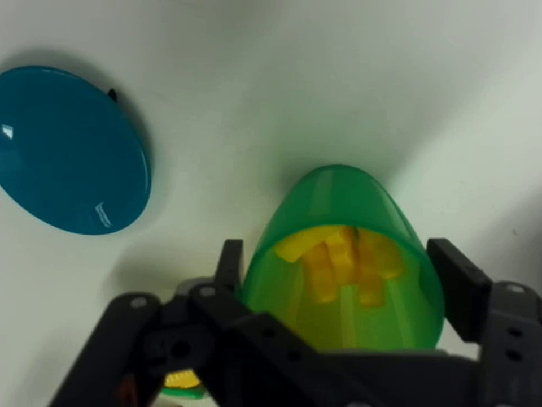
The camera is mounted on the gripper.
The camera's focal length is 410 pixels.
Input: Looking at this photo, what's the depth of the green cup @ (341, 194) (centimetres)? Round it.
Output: Approximately 16 centimetres
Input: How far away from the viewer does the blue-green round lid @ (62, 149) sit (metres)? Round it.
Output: Approximately 0.21 metres
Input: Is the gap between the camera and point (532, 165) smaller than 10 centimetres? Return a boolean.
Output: False
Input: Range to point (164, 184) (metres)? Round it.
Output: Approximately 0.22 metres
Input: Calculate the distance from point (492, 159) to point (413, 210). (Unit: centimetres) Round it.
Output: Approximately 4 centimetres
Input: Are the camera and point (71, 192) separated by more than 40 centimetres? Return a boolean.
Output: False
